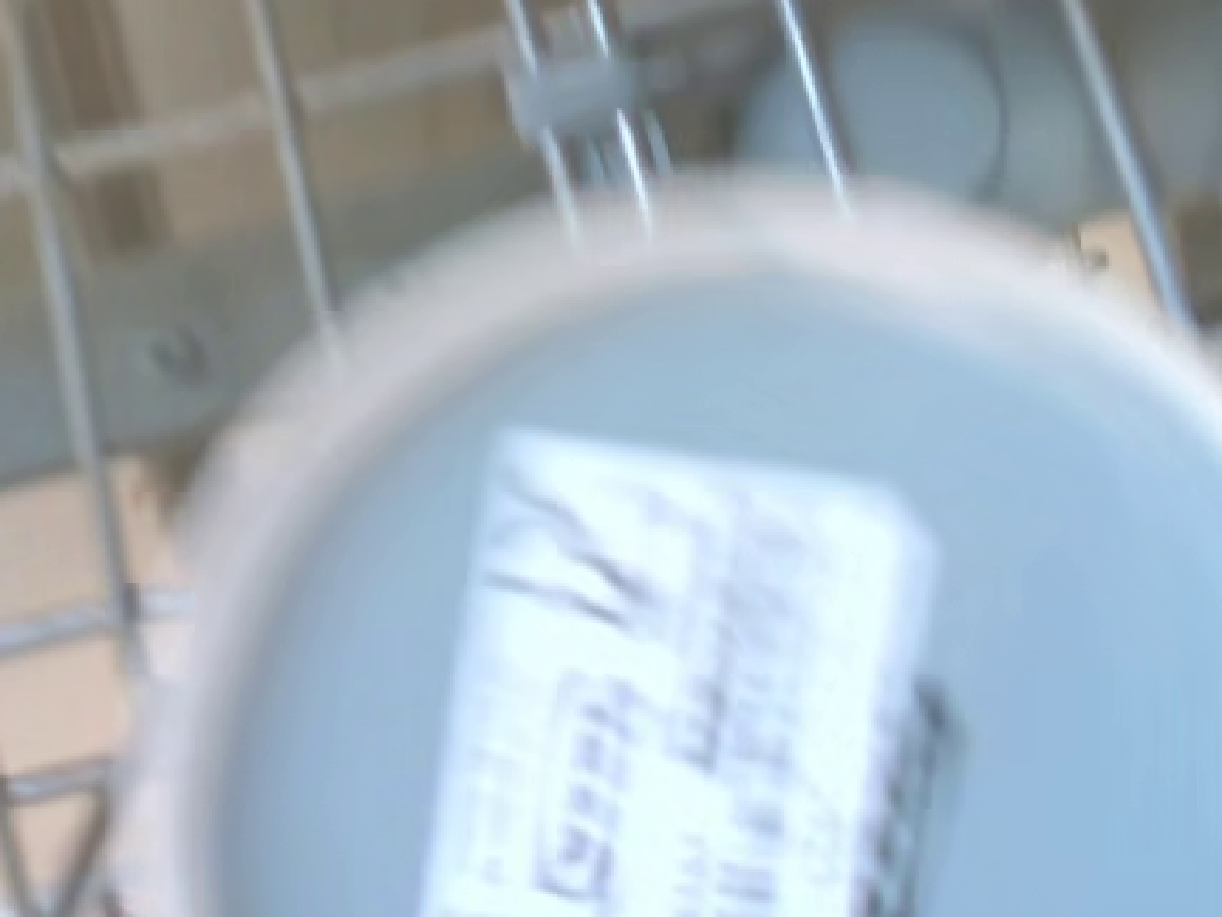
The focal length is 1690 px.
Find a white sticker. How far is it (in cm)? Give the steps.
Pixel: (677, 703)
Edge pixels: (454, 684), (922, 750)
Apparent span = sqrt((922 - 454)**2 + (750 - 684)**2) = 473 px
Real span ~ 3.0 cm
Depth = focal length * real span / apparent span = 1690 * 3.0 / 473 = 10.7 cm
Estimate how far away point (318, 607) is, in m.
0.109
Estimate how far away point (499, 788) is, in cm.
11.0
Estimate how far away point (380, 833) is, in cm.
11.0
